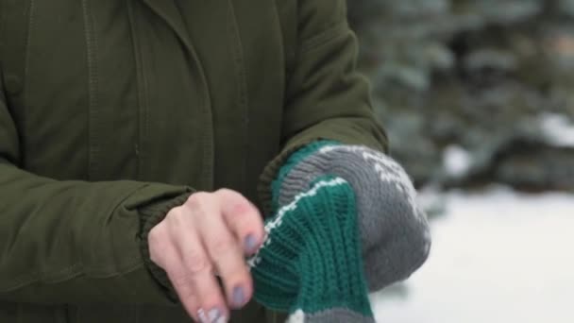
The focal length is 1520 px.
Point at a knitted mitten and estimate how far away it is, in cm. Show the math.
Location: (374, 206)
Endpoints: (308, 145), (423, 261)
Apparent size = sqrt((423 - 308)**2 + (261 - 145)**2) = 163 px
Actual size ~ 14.0 cm
Depth = focal length * actual size / apparent size = 1520 * 14.0 / 163 = 130.6 cm
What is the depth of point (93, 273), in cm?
130.2
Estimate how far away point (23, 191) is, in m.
1.334
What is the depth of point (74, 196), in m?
1.313
